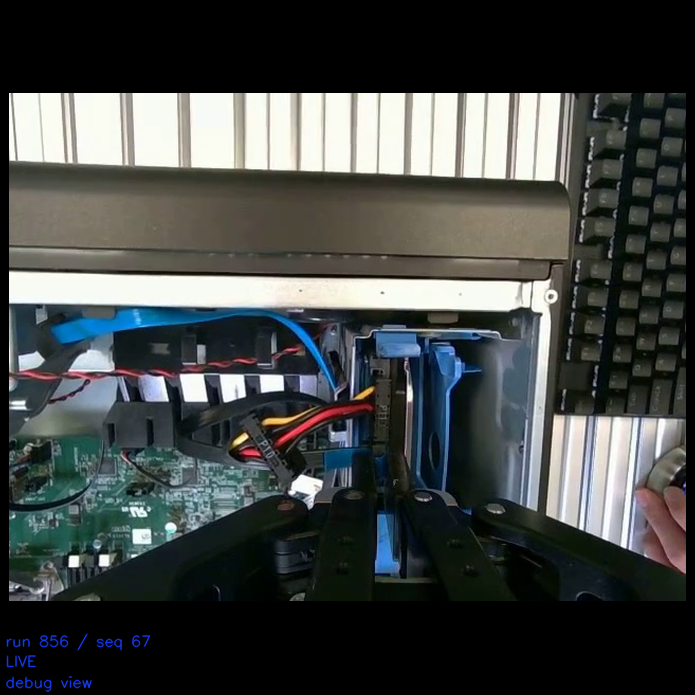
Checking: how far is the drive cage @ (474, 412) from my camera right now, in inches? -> 8.5 in, roughly.
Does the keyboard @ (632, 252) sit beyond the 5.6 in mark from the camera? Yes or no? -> Yes.
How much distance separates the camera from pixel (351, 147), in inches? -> That's 12.0 in.
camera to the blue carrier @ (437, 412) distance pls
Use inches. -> Depth: 7.9 in.
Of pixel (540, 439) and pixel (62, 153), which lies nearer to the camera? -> That's pixel (540, 439).
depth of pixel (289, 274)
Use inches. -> The camera is 5.7 in from pixel (289, 274).
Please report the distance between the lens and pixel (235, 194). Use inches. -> 5.5 in from the camera.
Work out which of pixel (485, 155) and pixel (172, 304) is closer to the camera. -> Pixel (172, 304) is the nearer one.
